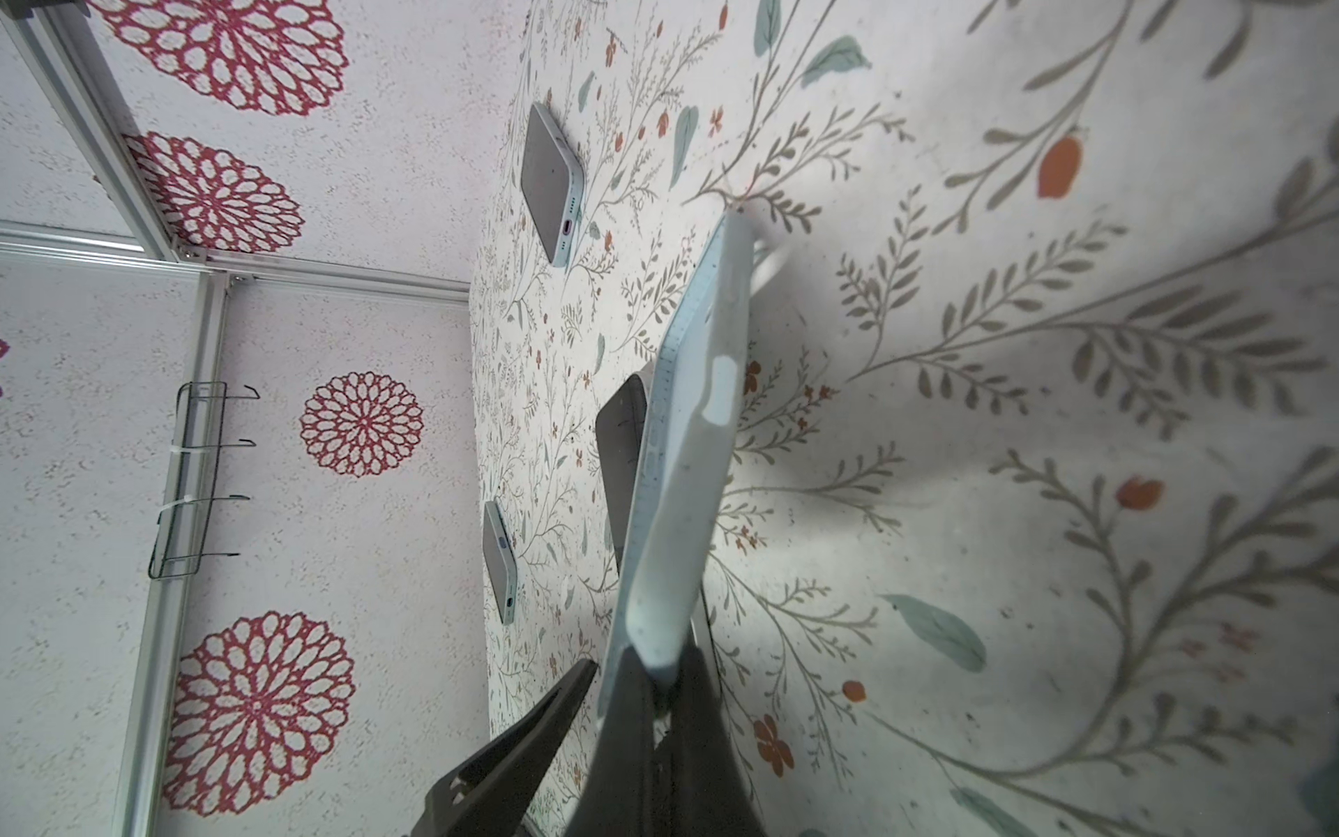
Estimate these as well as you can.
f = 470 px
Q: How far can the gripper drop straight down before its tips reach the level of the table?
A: 0.069 meters
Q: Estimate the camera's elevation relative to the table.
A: 0.116 meters
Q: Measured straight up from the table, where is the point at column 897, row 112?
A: 0.000 meters
